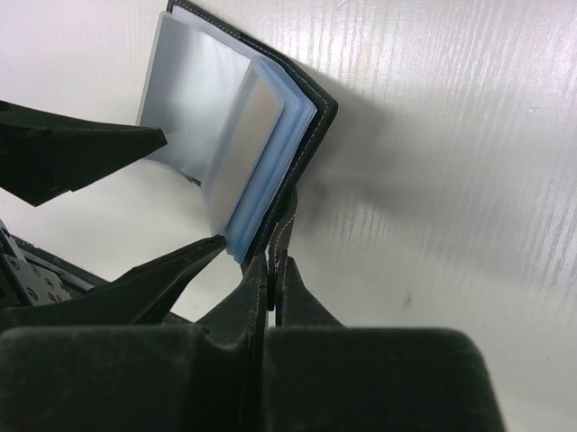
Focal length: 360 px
Input: How far into the scene is point 305,243, counting from the camera? Reply in plain English.
Output: Seen from the camera, point 305,243 lies at a depth of 221 mm.
Input: is point 426,185 further away than 110 mm from cam
Output: Yes.
Input: Point 226,77 further away than point 448,31?
Output: Yes.
Input: Depth estimate for point 367,283, please. Reply in plain English.
Output: Relative to the camera, point 367,283 sits at a depth of 208 mm.
Input: From the camera, how far is point 408,211? Reply in plain English.
Output: The depth of point 408,211 is 185 mm.
Input: Compute the norm of the vector from point 448,31 to point 367,283. Reply in plain English.
Output: Measured in 3D, the distance from point 448,31 to point 367,283 is 134 mm.
